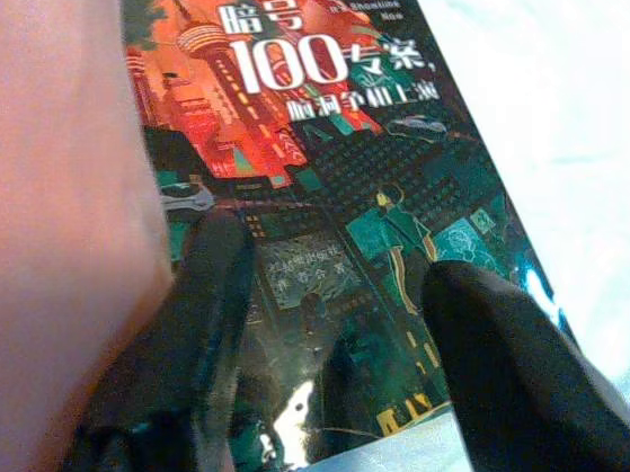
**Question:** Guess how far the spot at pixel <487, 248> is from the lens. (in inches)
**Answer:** Roughly 6.6 inches.

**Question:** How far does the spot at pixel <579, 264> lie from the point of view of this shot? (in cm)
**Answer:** It's roughly 17.9 centimetres from the lens.

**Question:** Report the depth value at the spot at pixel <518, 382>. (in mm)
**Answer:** The depth is 64 millimetres.

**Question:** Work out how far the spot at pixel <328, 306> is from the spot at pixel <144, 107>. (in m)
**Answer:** Estimated: 0.086 metres.

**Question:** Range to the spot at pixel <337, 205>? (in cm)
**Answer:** It's about 15.4 centimetres away.

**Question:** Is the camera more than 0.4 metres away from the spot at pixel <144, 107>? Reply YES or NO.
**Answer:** NO

